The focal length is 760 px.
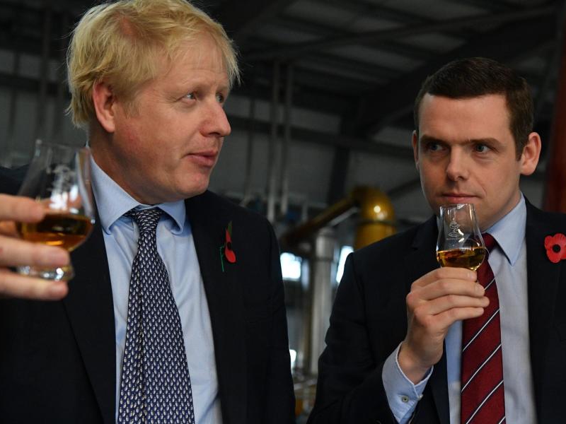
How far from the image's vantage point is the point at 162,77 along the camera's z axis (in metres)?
2.04

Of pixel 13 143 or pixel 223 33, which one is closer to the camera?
pixel 223 33

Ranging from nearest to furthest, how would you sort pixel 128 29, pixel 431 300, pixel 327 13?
pixel 431 300, pixel 128 29, pixel 327 13

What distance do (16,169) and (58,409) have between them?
66 centimetres

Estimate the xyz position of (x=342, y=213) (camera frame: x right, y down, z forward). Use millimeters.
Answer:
(707, 12, 8940)

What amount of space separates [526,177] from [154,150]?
11.0 m

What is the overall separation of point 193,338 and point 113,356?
255 mm

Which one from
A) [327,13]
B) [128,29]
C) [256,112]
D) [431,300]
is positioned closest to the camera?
[431,300]

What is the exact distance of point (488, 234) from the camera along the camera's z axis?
84.8 inches

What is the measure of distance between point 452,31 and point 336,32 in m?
1.36

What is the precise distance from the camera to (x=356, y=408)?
2.04 m

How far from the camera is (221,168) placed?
1008 centimetres

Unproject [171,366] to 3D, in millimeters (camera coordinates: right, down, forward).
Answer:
(-281, 389, 1907)

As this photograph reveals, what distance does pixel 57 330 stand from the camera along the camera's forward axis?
1.82m

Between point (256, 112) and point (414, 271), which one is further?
point (256, 112)

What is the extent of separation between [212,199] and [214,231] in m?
0.15

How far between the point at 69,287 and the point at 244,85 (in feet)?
26.2

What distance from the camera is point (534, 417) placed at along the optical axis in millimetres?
1938

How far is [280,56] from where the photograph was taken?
8907 mm

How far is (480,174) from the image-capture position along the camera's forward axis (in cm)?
207

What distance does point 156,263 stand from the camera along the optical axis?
2017 millimetres

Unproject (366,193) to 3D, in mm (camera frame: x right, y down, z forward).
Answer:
(956, -216, 8688)
